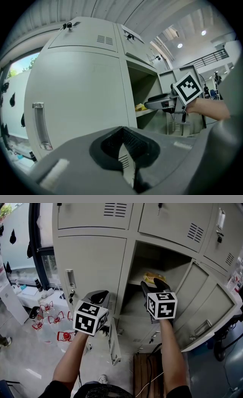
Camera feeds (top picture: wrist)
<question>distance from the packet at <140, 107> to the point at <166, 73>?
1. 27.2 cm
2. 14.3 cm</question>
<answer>1. 27.2 cm</answer>
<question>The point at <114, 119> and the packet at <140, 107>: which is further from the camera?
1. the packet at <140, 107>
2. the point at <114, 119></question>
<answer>1. the packet at <140, 107></answer>
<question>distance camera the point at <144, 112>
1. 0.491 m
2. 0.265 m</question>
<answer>2. 0.265 m</answer>
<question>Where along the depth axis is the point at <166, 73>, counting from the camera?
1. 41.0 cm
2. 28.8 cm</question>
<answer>2. 28.8 cm</answer>
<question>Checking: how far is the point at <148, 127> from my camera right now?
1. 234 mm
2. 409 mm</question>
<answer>2. 409 mm</answer>
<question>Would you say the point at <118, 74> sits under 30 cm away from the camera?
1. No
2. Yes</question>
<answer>2. Yes</answer>
